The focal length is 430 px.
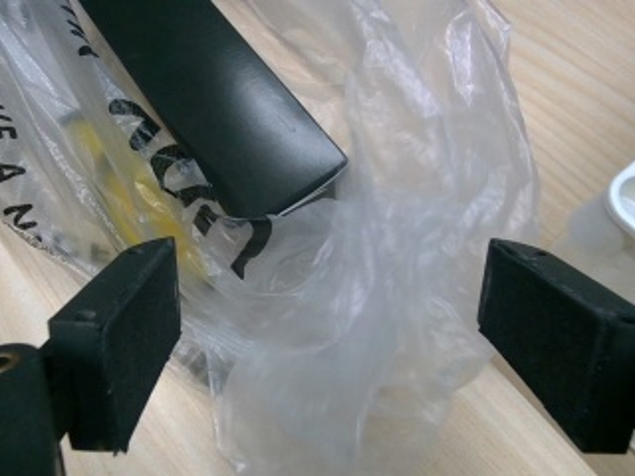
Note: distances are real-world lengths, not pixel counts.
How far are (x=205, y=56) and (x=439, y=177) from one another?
0.123 metres

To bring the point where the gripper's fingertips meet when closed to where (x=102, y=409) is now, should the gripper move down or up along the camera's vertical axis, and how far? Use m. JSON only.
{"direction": "down", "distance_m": 0.020}

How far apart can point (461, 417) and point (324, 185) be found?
11.1 cm

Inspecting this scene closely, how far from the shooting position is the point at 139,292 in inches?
2.92

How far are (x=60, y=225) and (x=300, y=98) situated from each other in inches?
5.30

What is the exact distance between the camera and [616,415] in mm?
70

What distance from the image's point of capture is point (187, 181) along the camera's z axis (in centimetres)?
16.9

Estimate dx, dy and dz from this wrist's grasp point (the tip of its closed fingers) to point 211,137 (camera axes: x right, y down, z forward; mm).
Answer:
(-44, -46, 54)

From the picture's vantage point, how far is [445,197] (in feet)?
0.701

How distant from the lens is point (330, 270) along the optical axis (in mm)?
197

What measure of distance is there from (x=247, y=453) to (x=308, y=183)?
4.40 inches

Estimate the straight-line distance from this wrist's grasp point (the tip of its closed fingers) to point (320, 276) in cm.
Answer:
8.4

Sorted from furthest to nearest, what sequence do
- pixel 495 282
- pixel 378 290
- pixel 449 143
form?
pixel 449 143, pixel 378 290, pixel 495 282

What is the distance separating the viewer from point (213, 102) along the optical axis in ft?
0.564

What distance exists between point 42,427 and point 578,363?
78 millimetres

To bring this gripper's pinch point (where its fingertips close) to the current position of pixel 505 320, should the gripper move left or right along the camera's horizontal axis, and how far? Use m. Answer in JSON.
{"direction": "right", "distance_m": 0.037}

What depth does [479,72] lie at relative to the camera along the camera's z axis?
235 mm

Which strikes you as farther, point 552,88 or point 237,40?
point 552,88

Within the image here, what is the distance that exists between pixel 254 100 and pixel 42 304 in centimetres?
13.5

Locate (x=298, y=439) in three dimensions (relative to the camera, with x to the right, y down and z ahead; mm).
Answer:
(-8, 82, 176)

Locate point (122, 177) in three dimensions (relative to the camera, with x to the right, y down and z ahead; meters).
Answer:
(-0.085, -0.026, 0.183)

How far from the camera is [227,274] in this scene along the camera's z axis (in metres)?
0.183

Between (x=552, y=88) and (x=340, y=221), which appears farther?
(x=552, y=88)

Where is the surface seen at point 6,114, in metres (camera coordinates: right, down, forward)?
(-0.149, -0.060, 0.197)

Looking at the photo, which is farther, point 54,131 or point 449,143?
point 449,143

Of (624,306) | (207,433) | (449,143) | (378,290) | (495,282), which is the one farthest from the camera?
(449,143)

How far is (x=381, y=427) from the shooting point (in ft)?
0.586
